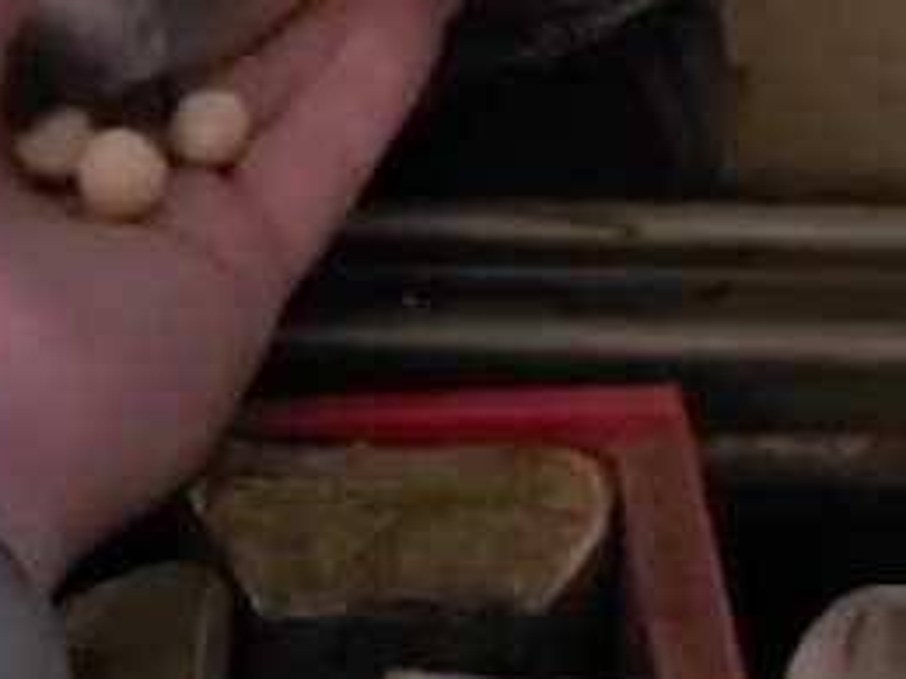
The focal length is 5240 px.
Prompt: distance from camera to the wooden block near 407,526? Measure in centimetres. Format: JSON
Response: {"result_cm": 88.6}

